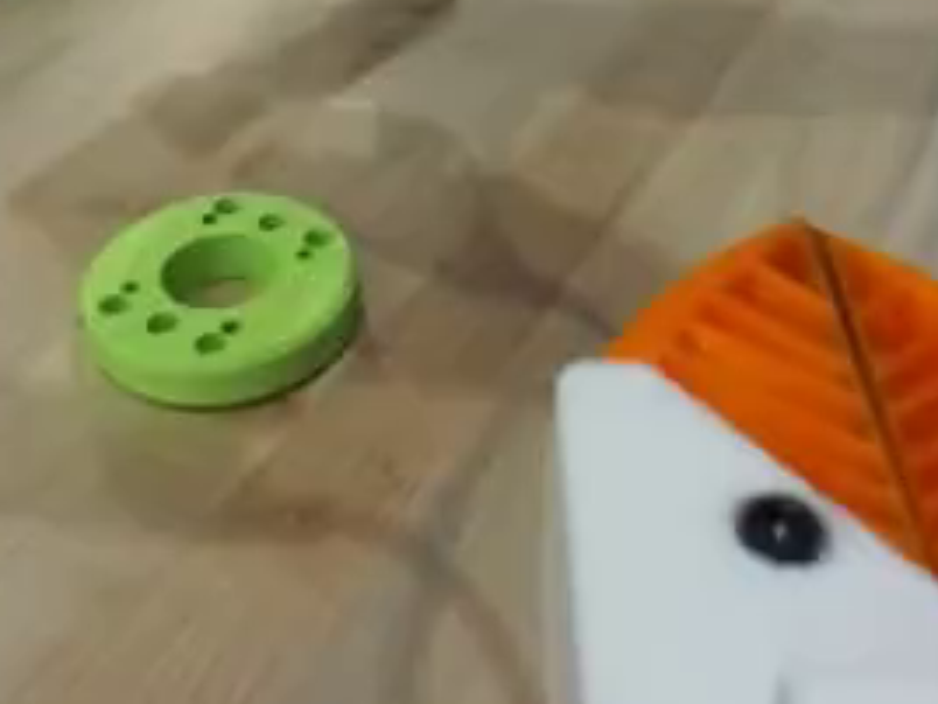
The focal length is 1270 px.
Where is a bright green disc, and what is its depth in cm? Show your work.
Position in the image: (218, 285)
Edges: (82, 299), (358, 299)
Apparent size = 358 - 82 = 276 px
True size ≈ 8.8 cm
Distance = focal length * true size / apparent size = 1270 * 8.8 / 276 = 40.5 cm
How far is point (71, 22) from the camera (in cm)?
58.8
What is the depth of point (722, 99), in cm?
53.2
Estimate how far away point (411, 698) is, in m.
0.318
